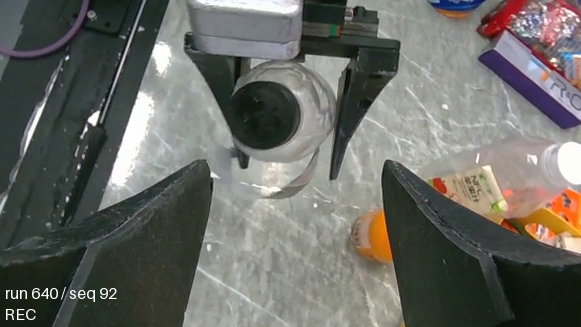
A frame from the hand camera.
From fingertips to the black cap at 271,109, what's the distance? about 3.4 cm
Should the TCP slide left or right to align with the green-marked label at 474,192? right
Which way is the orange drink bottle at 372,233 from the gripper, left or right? right
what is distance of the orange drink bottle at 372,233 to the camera about 48.1 cm
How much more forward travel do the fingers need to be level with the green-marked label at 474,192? about 15.3 cm
